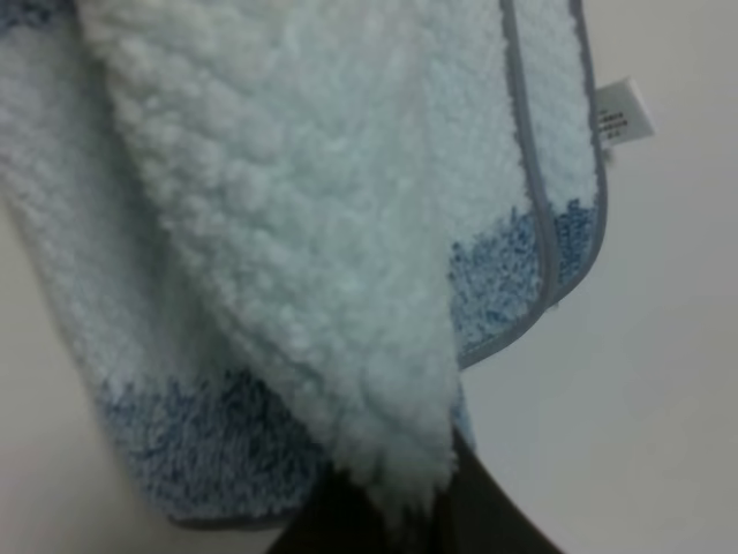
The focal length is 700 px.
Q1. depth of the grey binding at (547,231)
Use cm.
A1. 22.4

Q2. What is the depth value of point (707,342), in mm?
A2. 282

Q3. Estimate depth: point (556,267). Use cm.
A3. 22.8

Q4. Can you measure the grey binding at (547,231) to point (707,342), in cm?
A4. 10.6

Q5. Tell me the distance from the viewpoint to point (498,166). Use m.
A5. 0.214

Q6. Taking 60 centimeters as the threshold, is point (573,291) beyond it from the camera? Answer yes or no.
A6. no

